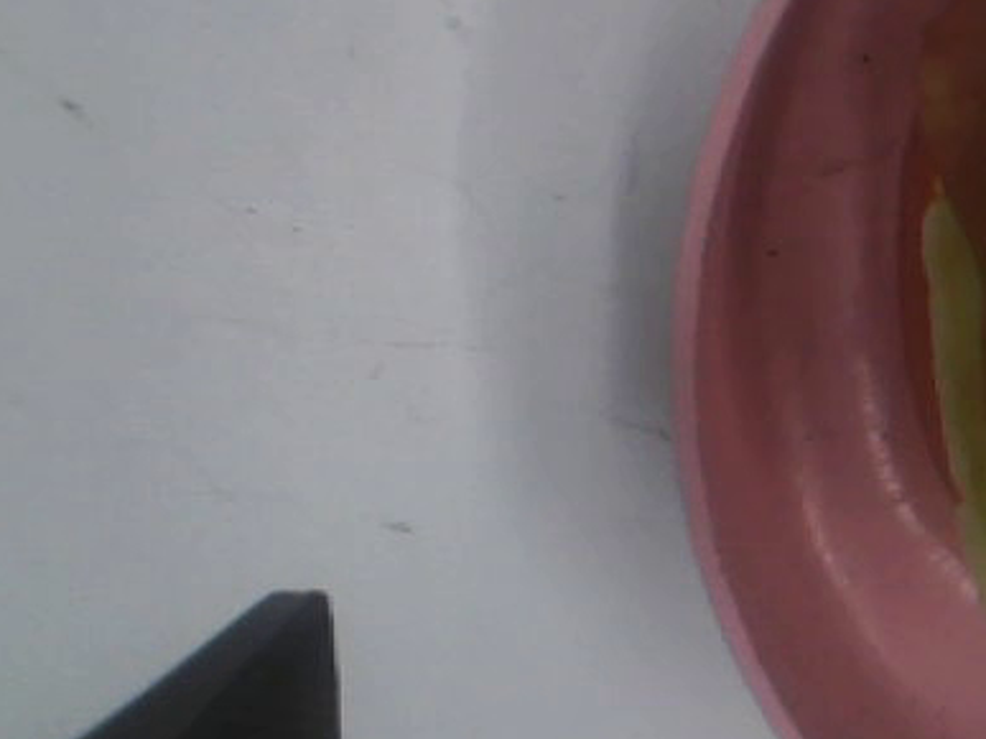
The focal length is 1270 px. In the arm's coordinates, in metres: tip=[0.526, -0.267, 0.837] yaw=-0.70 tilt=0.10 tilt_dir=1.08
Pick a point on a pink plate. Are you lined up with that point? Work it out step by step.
Pink plate: at (824, 508)
Going straight down, the gripper lands at: (681, 466)
Offset right in the picture ~ 0.022 m
Offset up in the picture ~ -0.013 m
Picture right, in the arm's axes = (cos(yaw), sin(yaw)) = (cos(-0.70), sin(-0.70)) = (0.765, -0.644)
Picture up, in the arm's axes = (-sin(yaw), cos(yaw)) = (0.644, 0.765)
Move = offset right * picture right + offset up * picture up = 0.022 * (0.765, -0.644) + (-0.013) * (0.644, 0.765) = (0.008, -0.024) m
Target = tip + move = (0.526, -0.267) + (0.008, -0.024) = (0.534, -0.291) m
Length of the move = sqrt(0.008**2 + (-0.024)**2) = 0.025 m
Lined up (within 0.02 m)? 0.025 >= 0.02, so no
